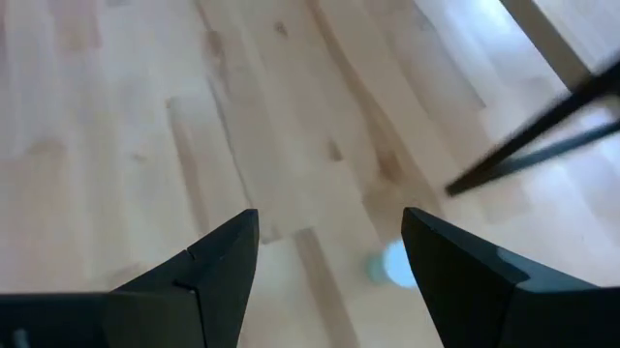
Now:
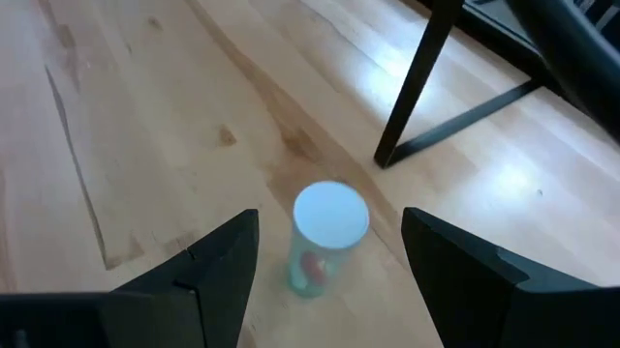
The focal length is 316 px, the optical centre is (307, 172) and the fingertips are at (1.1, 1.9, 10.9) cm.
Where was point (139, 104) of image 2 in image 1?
[272, 116]
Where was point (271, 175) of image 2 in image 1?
[365, 193]
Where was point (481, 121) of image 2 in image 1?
[553, 158]
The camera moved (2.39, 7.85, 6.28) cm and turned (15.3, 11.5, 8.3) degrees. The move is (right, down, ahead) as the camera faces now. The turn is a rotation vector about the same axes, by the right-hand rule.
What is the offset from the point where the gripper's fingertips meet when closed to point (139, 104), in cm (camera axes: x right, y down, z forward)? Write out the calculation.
In image 1: (272, 116)
Lens distortion: small
With the camera's turn undone = (272, 116) rotated by (-15.3, -11.5, -8.3) degrees = (204, 211)
Shift in y = 211 − 104 = 107 px
Pixels from centre = 211 − 172 = 39 px
Depth = (focal length × move down − pixels from centre × move ahead) / shift = (316 × 7.85 − 39 × 6.28) / 107 = (2480.6 − 244.92) / 107 = 2235.68 / 107 = 20.9 cm
Right of the camera ≈ -11.3 cm
Down from the camera ≈ -4.5 cm
Offset = (right, down, depth) − fingertips = (-11.3, -4.5, 20.9) − (1.1, 1.9, 10.9) = (-12.4, -6.4, 10.0) cm
Between the fingers? no
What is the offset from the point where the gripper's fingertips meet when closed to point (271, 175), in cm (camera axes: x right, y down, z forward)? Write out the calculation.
In image 1: (365, 193)
Lens distortion: small
With the camera's turn undone = (365, 193) rotated by (-15.3, -11.5, -8.3) degrees = (311, 276)
Shift in y = 276 − 175 = 101 px
Pixels from centre = 276 − 172 = 104 px
Depth = (focal length × move down − pixels from centre × move ahead) / shift = (316 × 7.85 − 104 × 6.28) / 101 = (2480.6 − 653.12) / 101 = 1827.48 / 101 = 18.1 cm
Right of the camera = (x − centre x) × depth / focal length = (271 − 307) × 18.1 / 316 = -2.1 cm
Down from the camera = (y − centre y) × depth / focal length = (175 − 172) × 18.1 / 316 = 0.2 cm
Offset = (right, down, depth) − fingertips = (-2.1, 0.2, 18.1) − (1.1, 1.9, 10.9) = (-3.2, -1.7, 7.2) cm
Between the fingers? no
